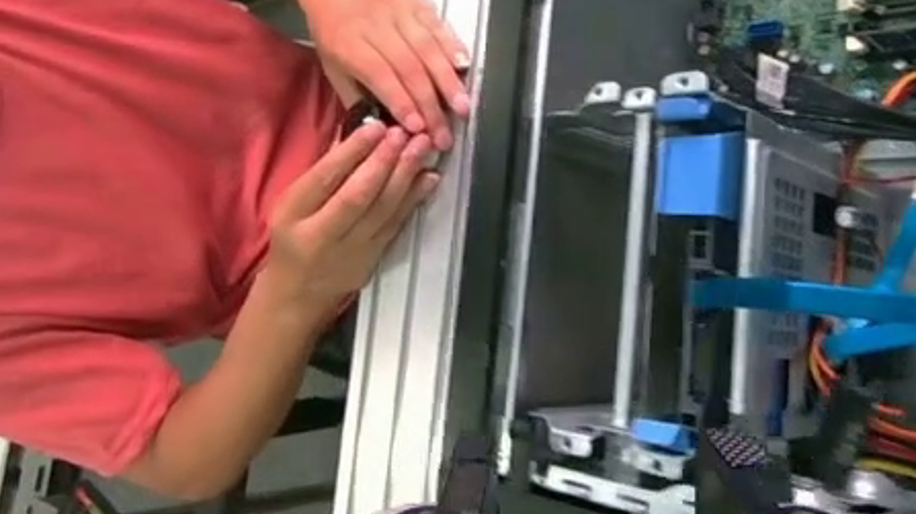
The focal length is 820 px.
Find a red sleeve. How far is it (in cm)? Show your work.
Position in the image: (85, 398)
Edges: (18, 442), (52, 330)
Apparent span = √((52 − 18)² + (442 − 330)²) = 117 px
Actual span ≈ 9.7 cm
Distance = focal length × actual span ÷ apparent span = 820 × 9.7 ÷ 117 = 68.0 cm
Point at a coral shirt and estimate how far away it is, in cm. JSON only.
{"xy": [89, 234], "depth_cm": 70.9}
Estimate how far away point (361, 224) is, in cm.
56.2
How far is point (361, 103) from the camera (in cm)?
58.0
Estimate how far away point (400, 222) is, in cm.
58.7
